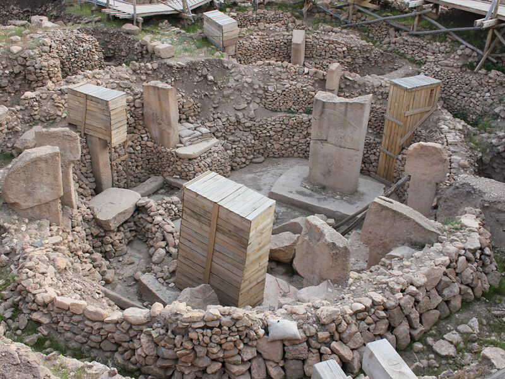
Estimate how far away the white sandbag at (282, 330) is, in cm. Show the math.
Endpoints: (268, 335), (300, 335)
True span ≈ 36.4 cm
Span in pixels = 300 − 268 = 32 px
Focal length ≈ 470 px
Distance from the camera = focal length × true span / span in pixels = 470 × 36.4 / 32 = 534.6 cm
